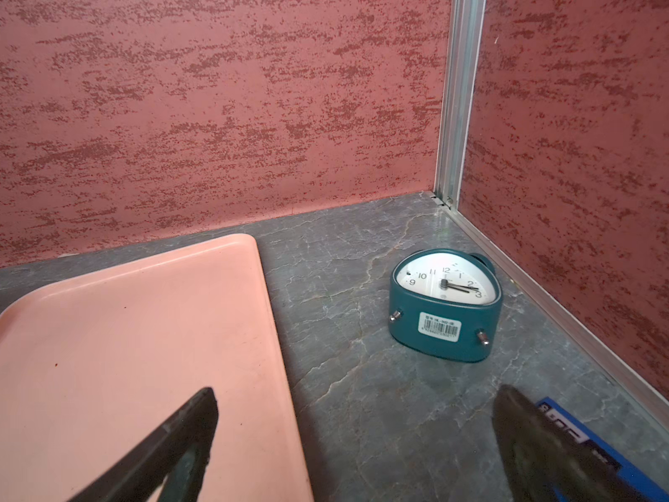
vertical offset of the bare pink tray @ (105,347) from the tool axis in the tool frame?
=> 4.6 in down
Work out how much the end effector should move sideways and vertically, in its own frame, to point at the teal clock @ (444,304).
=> 2.8 in to the right / 1.7 in down
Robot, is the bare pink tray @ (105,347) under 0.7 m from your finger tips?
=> yes
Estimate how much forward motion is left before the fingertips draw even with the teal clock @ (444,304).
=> 4.0 in
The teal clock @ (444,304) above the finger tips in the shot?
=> yes
